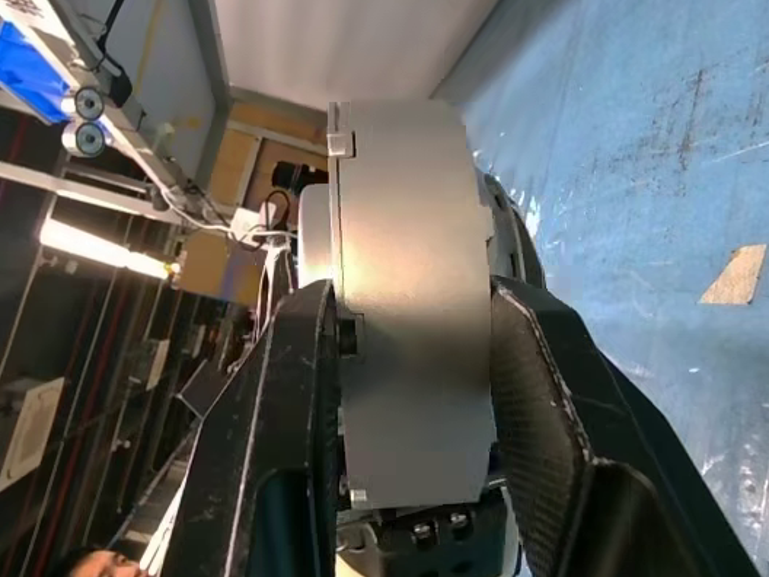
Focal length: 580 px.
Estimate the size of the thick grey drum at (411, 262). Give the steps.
Real size ~ 7.4 cm
Endpoints: (402, 102), (425, 505)
Size in the image = sqrt((425 - 402)**2 + (505 - 102)**2) = 404 px
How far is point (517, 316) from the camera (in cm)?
8.0
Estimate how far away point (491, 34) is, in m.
0.822
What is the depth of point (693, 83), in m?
0.302
